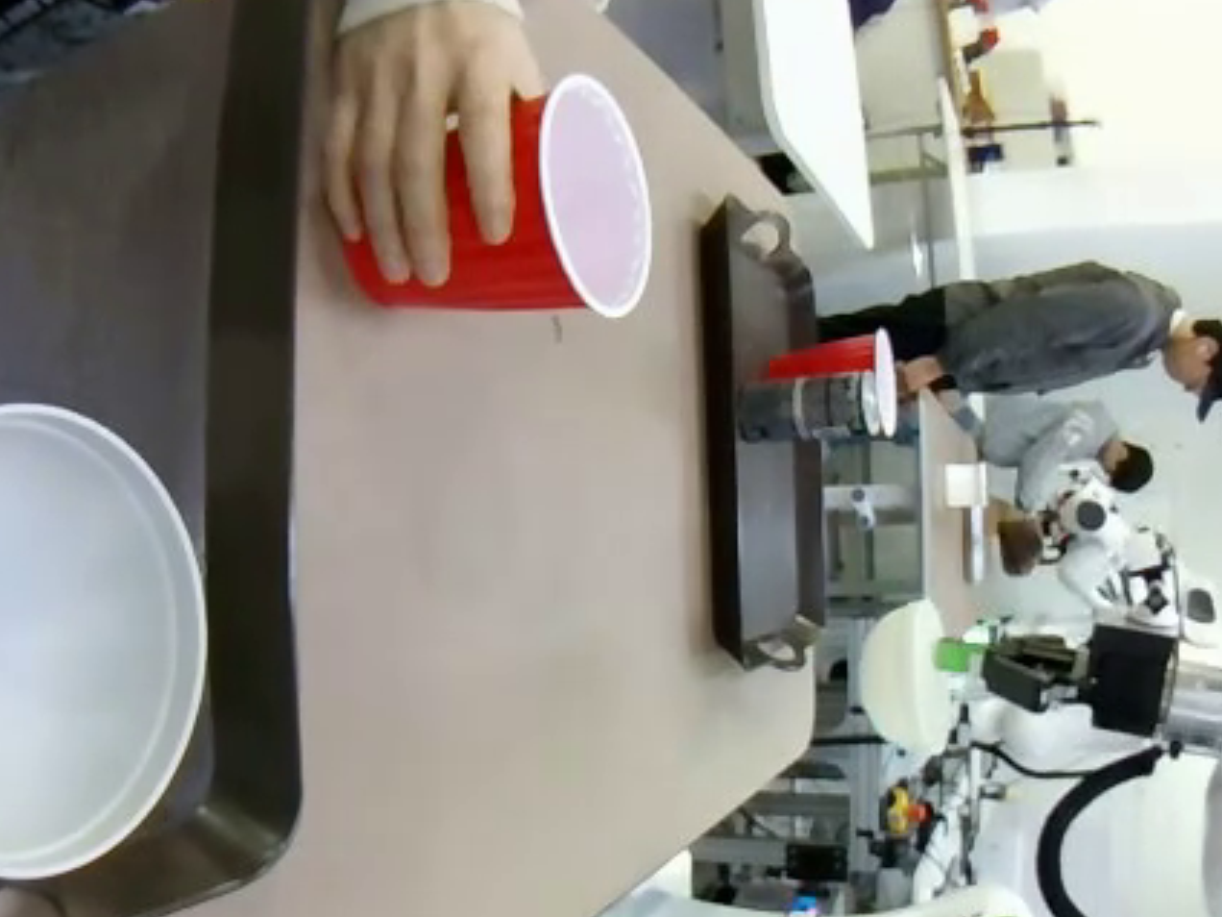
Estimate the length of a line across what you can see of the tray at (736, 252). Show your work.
True size ≈ 41.6 cm
Edges: (753, 211), (771, 663)
Apparent size = sqrt((771 - 753)^2 + (663 - 211)^2) = 452 px
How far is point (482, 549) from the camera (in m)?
0.512
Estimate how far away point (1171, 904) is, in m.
3.667
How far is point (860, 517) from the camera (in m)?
2.428
